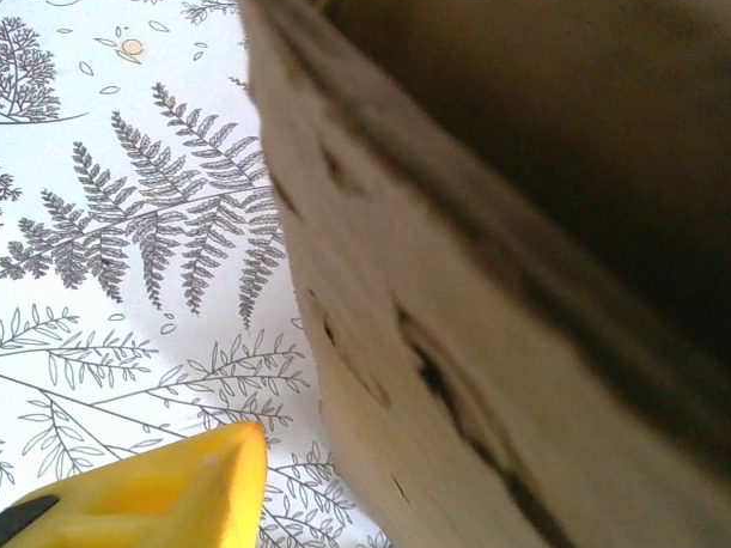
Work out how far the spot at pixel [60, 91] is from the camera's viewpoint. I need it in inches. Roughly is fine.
Estimated at 7 inches.
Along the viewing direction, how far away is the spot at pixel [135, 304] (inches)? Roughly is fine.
6 inches, roughly.
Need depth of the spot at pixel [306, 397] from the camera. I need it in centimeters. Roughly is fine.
16 centimeters or so.
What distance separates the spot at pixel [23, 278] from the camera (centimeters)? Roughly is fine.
The depth is 15 centimeters.
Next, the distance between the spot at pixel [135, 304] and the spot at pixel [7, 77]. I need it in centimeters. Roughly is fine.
Approximately 10 centimeters.
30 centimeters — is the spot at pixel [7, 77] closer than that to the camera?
yes
